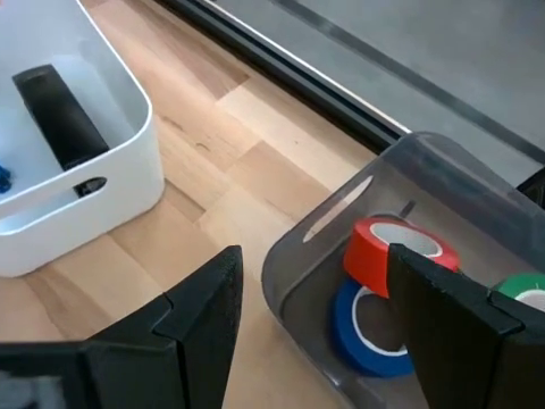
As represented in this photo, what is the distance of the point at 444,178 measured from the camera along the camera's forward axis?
0.271 meters

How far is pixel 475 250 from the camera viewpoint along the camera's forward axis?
25.8cm

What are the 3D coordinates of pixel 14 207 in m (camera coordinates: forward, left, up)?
(0.180, 0.123, -0.001)

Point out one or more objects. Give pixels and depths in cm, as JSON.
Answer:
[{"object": "tape", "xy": [368, 259], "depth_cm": 19.8}]

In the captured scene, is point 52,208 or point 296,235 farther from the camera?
point 52,208

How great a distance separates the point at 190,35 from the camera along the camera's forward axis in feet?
1.153

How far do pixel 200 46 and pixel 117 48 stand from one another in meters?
0.075

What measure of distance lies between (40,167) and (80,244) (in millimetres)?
73

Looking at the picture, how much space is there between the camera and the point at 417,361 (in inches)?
3.40

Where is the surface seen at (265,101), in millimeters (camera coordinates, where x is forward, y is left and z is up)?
(317, 6, 88)

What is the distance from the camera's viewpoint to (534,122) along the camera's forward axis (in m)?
1.516

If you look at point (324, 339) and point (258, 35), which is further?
point (258, 35)

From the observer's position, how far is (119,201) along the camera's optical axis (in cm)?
22.9

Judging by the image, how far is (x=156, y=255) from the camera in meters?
0.247

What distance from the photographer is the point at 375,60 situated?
5.394 ft

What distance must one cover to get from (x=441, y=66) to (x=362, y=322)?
5.717 feet
